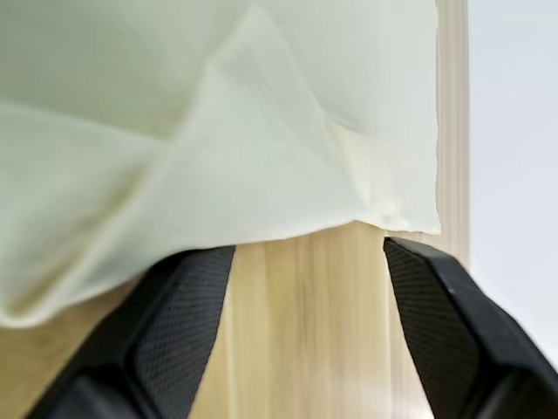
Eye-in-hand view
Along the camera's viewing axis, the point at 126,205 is 8.0 cm out.
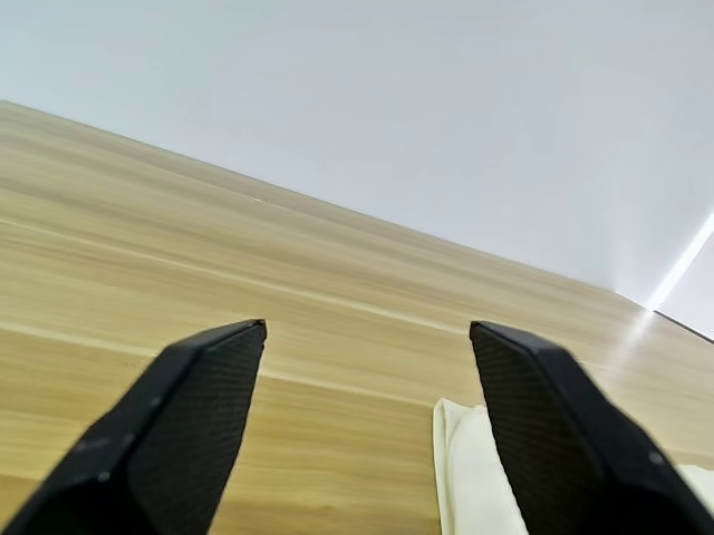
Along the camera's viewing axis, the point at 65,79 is 45.0 cm out.
